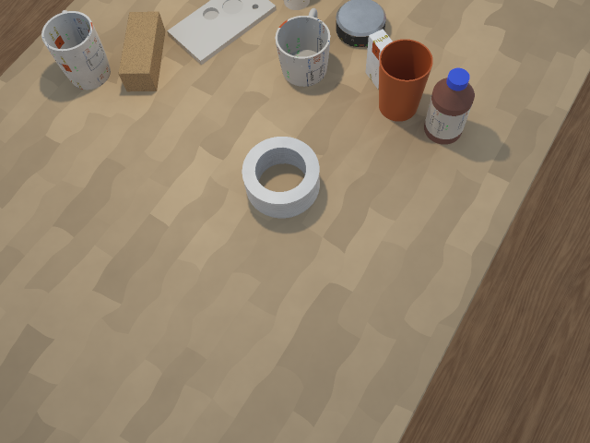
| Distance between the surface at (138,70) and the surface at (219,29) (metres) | 0.17 |
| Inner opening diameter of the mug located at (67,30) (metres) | 0.07 |
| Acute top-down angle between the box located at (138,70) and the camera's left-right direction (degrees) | 89 |
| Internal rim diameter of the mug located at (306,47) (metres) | 0.08 |
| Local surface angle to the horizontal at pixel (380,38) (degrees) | 0 |
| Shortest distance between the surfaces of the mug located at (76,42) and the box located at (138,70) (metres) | 0.03 |
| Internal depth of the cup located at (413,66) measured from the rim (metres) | 0.10 |
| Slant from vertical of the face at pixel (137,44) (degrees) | 90 |
